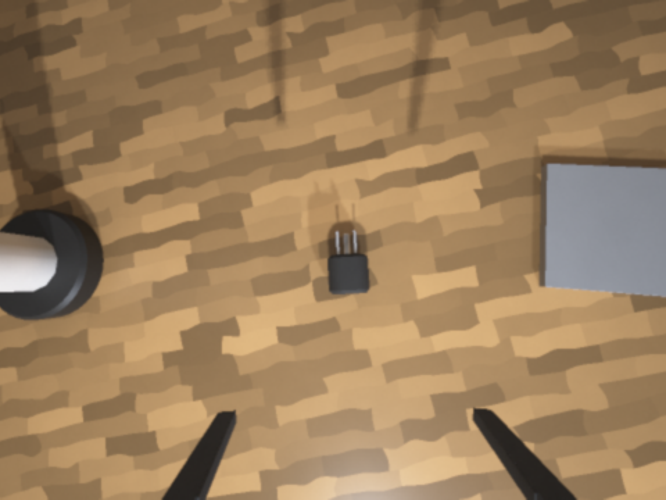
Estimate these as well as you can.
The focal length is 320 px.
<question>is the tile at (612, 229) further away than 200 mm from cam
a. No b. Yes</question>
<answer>b</answer>
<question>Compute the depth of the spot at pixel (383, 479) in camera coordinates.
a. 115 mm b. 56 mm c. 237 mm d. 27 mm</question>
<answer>c</answer>
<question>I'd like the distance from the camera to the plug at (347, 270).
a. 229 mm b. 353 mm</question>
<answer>a</answer>
